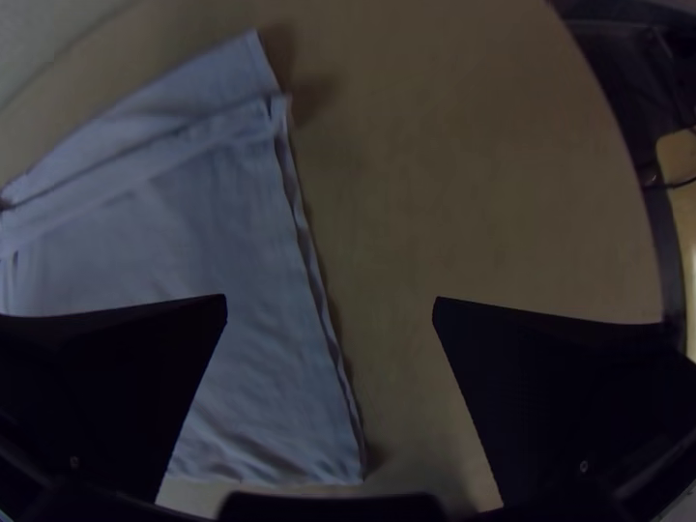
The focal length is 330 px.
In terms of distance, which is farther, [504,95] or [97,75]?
[97,75]

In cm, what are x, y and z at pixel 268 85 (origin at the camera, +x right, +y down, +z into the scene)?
(-6.5, -14.3, 23.9)

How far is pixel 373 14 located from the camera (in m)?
0.240

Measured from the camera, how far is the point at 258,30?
0.249 meters

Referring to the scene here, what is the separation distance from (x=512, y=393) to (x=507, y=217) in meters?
0.194

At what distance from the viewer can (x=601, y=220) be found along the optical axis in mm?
223

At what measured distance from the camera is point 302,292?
241mm

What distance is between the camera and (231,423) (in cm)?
24.2

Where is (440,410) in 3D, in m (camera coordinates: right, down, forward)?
(0.071, 0.117, 0.232)

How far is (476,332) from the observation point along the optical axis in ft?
0.279

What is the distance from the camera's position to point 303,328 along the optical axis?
9.47 inches

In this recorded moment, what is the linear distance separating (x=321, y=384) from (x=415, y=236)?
0.130 m

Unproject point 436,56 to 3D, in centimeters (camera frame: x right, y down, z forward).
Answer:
(7.8, -17.1, 23.6)

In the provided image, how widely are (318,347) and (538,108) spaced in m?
0.266

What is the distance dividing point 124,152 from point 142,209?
6.2 cm

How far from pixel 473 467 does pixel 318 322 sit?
0.185 meters

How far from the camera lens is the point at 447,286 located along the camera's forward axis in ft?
0.767

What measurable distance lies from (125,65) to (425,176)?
0.344 m

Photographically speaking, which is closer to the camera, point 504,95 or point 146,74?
point 504,95

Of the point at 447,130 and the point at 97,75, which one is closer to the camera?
the point at 447,130

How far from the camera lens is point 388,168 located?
0.238m
